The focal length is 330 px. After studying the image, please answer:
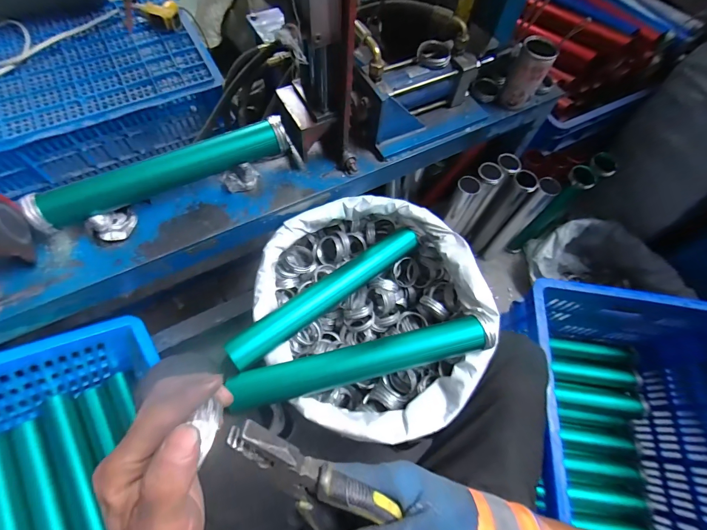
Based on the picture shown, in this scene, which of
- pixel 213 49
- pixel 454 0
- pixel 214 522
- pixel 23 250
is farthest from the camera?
pixel 213 49

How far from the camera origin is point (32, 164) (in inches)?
29.73

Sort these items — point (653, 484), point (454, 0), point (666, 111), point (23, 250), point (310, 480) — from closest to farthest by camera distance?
point (310, 480), point (23, 250), point (454, 0), point (653, 484), point (666, 111)

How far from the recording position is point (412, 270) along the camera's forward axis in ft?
2.16

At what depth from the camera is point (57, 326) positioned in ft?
2.35

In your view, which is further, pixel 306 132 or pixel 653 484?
pixel 653 484

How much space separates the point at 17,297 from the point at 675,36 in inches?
56.24

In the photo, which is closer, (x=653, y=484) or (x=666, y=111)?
(x=653, y=484)

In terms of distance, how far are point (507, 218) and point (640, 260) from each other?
1.197 feet

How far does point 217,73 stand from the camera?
84.1 cm

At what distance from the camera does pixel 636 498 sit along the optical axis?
28.27 inches

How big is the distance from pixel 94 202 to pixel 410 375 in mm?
544

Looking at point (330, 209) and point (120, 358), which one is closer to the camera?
point (330, 209)

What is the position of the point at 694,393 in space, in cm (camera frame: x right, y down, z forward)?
(69.6, 26.3, 68.0)

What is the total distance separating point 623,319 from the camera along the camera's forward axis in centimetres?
67.2

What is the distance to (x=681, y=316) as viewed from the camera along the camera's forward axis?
0.63 metres

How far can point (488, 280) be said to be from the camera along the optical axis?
3.434 ft

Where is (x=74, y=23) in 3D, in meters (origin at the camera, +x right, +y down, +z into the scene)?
(-0.725, -0.627, 0.864)

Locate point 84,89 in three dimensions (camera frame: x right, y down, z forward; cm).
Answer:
(-63.6, -41.6, 78.7)

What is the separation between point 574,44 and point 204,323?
1115 millimetres

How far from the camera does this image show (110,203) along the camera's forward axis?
496 millimetres

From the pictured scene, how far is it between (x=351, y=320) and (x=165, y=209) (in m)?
0.36

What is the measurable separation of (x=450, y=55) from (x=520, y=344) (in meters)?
0.51
